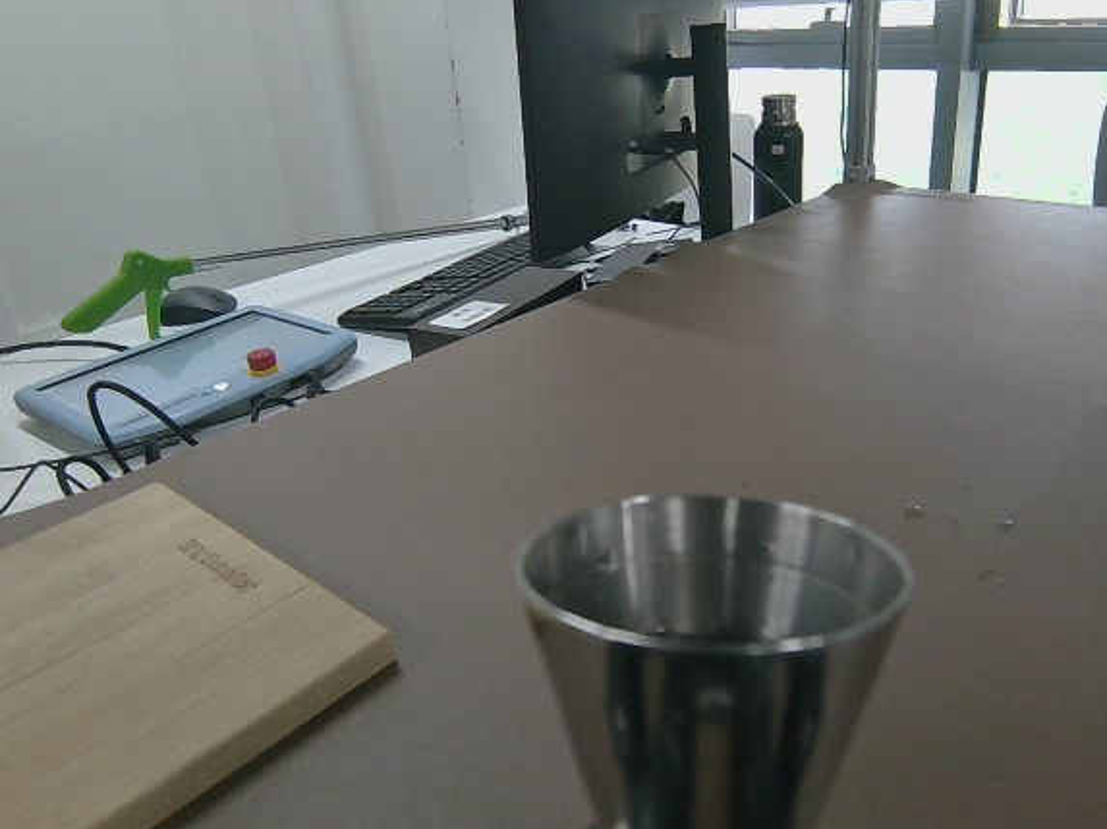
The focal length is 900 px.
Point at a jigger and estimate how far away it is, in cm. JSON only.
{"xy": [715, 630], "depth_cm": 12.2}
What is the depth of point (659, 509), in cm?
12.6
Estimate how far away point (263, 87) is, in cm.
167.3
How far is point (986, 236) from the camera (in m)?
0.94
